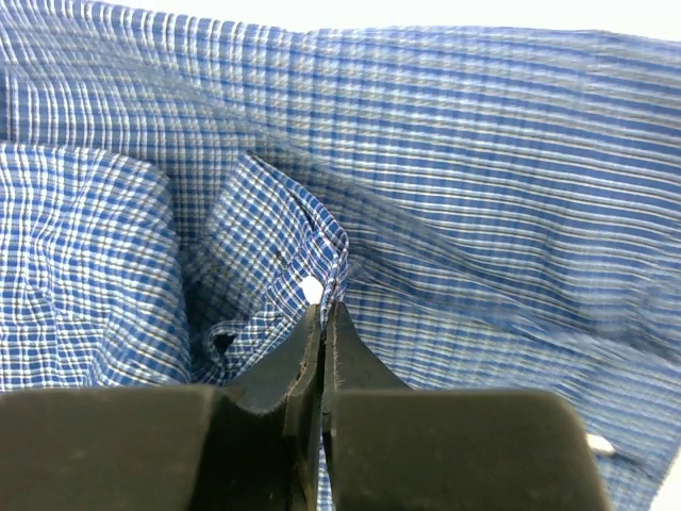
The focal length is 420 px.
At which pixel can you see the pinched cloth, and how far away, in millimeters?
(479, 160), 185 millimeters

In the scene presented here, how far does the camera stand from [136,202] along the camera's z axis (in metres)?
0.17

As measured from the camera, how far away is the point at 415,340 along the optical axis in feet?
0.67

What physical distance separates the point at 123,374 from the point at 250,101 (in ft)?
0.40

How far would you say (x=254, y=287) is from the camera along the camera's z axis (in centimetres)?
19.1

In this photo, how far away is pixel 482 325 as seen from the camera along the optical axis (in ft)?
0.67

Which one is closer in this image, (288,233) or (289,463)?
(289,463)

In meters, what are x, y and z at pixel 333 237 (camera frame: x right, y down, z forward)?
(-0.004, -0.008, 0.169)

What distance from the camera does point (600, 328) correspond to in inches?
8.01

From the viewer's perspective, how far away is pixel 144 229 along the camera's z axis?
16.7 centimetres

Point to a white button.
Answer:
[311, 289]

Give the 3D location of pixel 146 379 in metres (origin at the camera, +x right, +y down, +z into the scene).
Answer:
(-0.073, 0.045, 0.155)

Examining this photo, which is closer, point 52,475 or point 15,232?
point 52,475

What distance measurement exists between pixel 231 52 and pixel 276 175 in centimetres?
5.4

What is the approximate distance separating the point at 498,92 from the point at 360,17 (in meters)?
0.07

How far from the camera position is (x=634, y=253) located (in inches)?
7.47

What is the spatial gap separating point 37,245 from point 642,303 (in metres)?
0.27

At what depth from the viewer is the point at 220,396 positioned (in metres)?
0.04

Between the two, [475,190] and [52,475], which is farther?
[475,190]
